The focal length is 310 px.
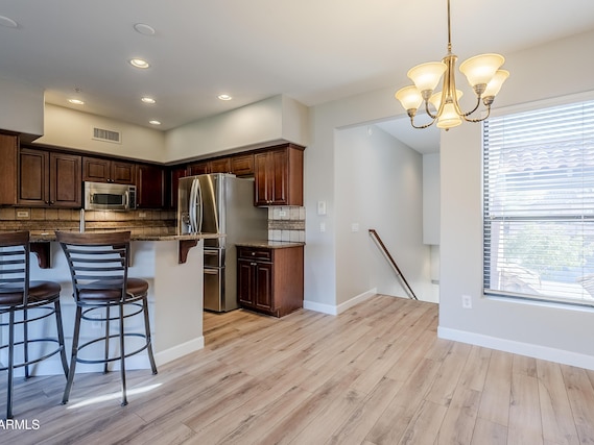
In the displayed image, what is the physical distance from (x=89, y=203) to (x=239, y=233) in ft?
7.70

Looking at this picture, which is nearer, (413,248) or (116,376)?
(116,376)

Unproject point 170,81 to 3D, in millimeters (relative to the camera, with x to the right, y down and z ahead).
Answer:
(-1383, -1544, 3434)

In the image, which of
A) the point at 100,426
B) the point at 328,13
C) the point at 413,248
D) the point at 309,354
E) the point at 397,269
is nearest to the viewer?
the point at 100,426

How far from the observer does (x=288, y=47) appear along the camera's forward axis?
2766 millimetres

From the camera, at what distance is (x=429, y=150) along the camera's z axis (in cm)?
696

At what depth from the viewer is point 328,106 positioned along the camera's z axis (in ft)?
13.4

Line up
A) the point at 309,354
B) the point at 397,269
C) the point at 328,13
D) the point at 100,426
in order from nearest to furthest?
the point at 100,426
the point at 328,13
the point at 309,354
the point at 397,269

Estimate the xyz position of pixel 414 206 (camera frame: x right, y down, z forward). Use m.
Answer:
(2.63, -0.35, 6.97)

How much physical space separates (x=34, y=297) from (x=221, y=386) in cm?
140

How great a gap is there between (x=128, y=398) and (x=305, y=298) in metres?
2.50

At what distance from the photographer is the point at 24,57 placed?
2931 mm

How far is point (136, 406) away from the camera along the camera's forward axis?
2043mm

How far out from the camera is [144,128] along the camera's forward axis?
5.15 metres

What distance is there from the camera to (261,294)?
12.9 feet

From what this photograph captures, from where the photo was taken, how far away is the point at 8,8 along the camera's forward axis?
2.23 metres

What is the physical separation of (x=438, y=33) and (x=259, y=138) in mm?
2236

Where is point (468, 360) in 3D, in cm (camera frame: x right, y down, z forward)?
(148, 119, 271)

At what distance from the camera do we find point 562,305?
268 centimetres

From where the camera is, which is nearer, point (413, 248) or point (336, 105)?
point (336, 105)

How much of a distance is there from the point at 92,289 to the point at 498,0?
11.1ft

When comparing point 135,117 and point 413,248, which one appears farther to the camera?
point 413,248

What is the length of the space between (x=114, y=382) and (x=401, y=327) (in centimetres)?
278
